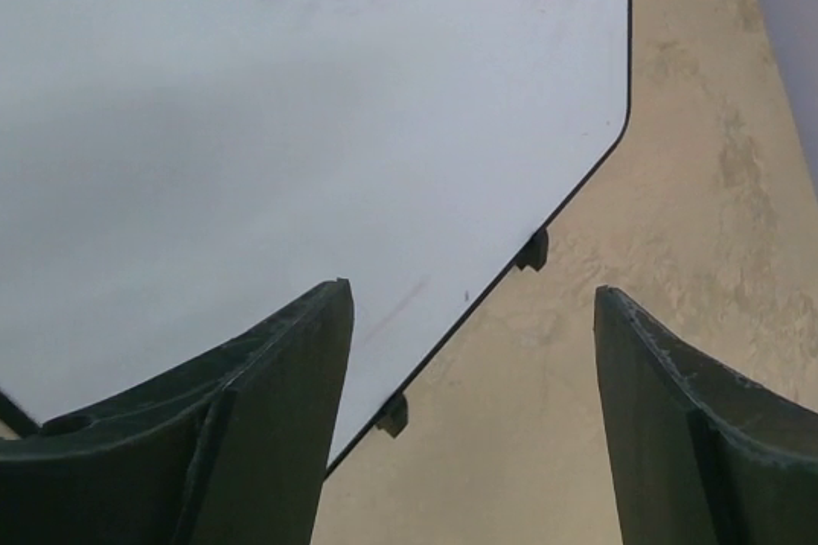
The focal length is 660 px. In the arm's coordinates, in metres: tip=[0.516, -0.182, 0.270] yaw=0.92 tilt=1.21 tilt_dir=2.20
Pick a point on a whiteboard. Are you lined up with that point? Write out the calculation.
Whiteboard: pixel (241, 66)
Spot straight below the gripper: (194, 335)
Offset right in the picture ≈ -0.031 m (measured in the arm's xy plane; from this camera angle, the point appears right of the landing spot)
Offset up in the picture ≈ 0.084 m
Picture right, in the arm's axes = (cos(yaw), sin(yaw)) = (cos(0.92), sin(0.92)) = (0.606, 0.796)
Picture up, in the arm's axes = (-sin(yaw), cos(yaw)) = (-0.796, 0.606)
Move = offset right × picture right + offset up × picture up = -0.031 × (0.606, 0.796) + 0.084 × (-0.796, 0.606) = (-0.086, 0.026) m
Target = tip + move = (0.516, -0.182) + (-0.086, 0.026) = (0.430, -0.156) m
Distance to move = √((-0.086)² + 0.026²) = 0.090 m
Lined up (within 0.02 m)? 0.090 ≥ 0.02, so no
